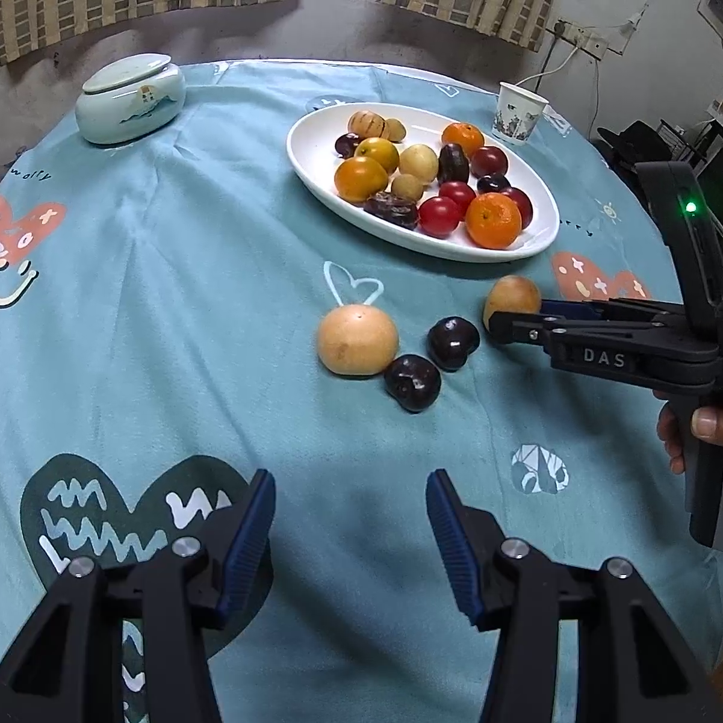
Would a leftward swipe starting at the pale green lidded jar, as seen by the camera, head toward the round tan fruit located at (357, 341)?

no

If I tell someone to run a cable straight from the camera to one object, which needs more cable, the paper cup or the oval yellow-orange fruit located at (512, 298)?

the paper cup

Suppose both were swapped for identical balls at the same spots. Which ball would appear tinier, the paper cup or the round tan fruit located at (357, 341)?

the paper cup

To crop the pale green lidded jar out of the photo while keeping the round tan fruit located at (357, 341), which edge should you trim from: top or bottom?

top

